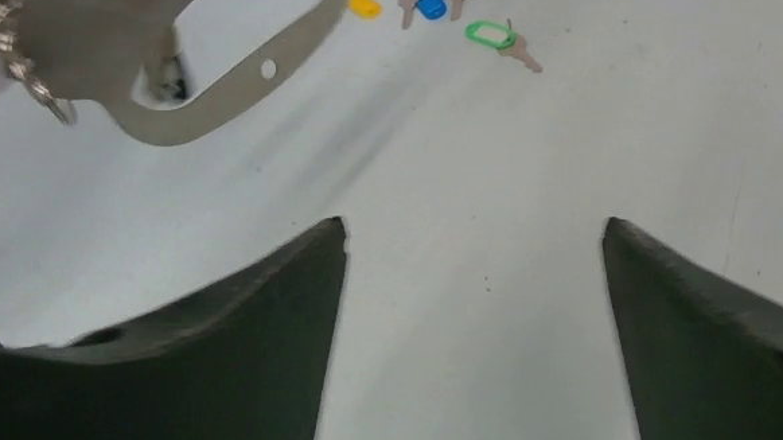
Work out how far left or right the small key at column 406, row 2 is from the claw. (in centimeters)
left 6.6 cm
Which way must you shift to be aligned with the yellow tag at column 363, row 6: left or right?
left
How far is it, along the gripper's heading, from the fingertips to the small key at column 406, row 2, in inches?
15.0 in
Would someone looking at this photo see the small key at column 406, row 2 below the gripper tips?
no
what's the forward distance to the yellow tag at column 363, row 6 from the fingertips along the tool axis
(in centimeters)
38.4 cm
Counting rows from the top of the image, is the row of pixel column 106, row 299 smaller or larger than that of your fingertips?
larger
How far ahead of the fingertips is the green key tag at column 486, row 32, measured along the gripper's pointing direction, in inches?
12.6 in
